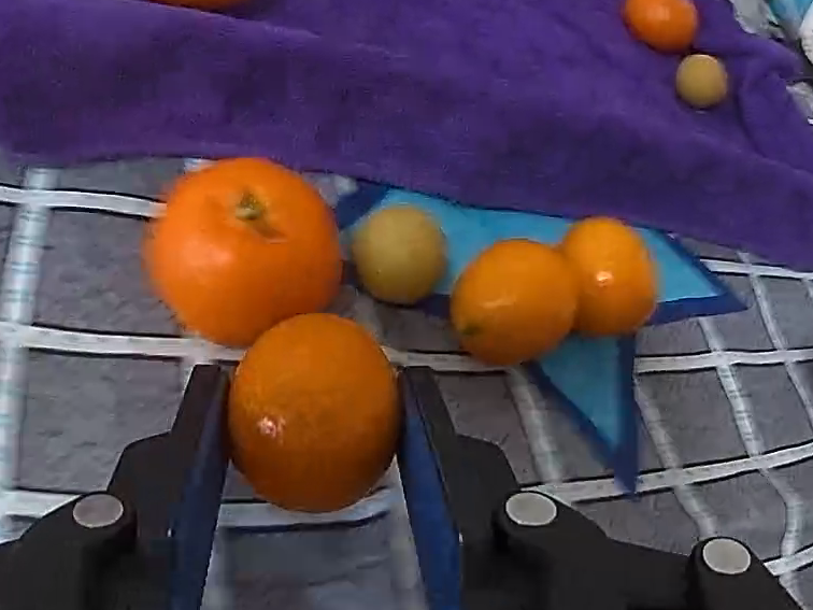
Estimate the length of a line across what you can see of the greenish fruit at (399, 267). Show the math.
Real span ≈ 2.5 cm
Edge pixels: (395, 206), (402, 305)
Span in pixels = √((402 - 395)² + (305 - 206)²) = 99 px
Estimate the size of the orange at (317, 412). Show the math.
Real span ≈ 2.9 cm
Edge pixels: (227, 412), (401, 412)
Span in pixels = 401 - 227 = 174 px
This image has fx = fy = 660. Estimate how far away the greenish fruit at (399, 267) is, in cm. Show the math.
Depth = focal length · real span / span in pixels = 660 · 2.5 / 99 = 16.7 cm
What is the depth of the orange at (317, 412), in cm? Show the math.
Depth = focal length · real span / span in pixels = 660 · 2.9 / 174 = 11.0 cm
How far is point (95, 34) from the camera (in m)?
0.15
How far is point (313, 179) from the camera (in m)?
0.19
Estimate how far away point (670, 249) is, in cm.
21.3
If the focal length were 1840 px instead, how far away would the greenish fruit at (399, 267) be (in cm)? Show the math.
Depth = focal length · real span / span in pixels = 1840 · 2.5 / 99 = 46.5 cm
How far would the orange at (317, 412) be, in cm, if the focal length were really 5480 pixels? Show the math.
Depth = focal length · real span / span in pixels = 5480 · 2.9 / 174 = 91.3 cm
